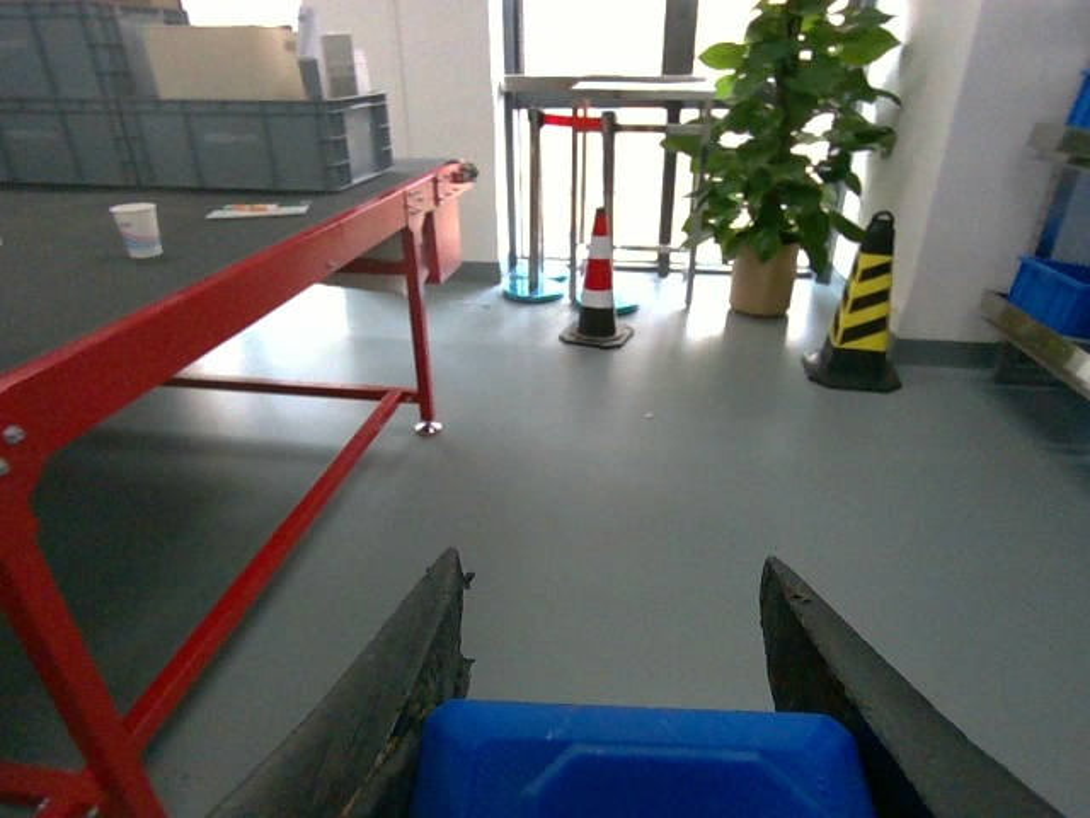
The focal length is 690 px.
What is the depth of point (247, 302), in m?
1.150
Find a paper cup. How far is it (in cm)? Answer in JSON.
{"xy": [138, 222], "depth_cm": 117.9}
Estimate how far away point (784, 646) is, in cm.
7.9
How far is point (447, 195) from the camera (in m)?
2.273
